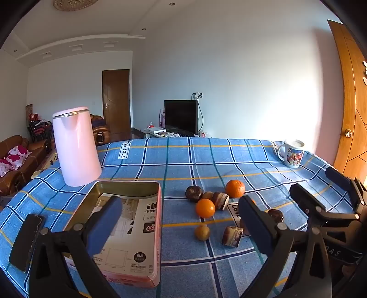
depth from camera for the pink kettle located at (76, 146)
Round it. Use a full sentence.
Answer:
The pink kettle located at (76, 146) appears at a camera distance of 30 cm.
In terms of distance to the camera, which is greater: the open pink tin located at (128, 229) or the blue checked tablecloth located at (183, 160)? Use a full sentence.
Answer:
Of the pair the open pink tin located at (128, 229) and the blue checked tablecloth located at (183, 160), the one farther out is the blue checked tablecloth.
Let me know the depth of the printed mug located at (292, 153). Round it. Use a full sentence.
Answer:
From the lens, the printed mug located at (292, 153) is about 40 cm away.
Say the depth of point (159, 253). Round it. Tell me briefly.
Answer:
The camera is separated from point (159, 253) by 16 cm.
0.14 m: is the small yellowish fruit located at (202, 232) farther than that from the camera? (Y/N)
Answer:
Y
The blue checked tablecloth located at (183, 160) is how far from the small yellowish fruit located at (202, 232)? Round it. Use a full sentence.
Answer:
As the crow flies, the small yellowish fruit located at (202, 232) to the blue checked tablecloth located at (183, 160) is 29 cm.
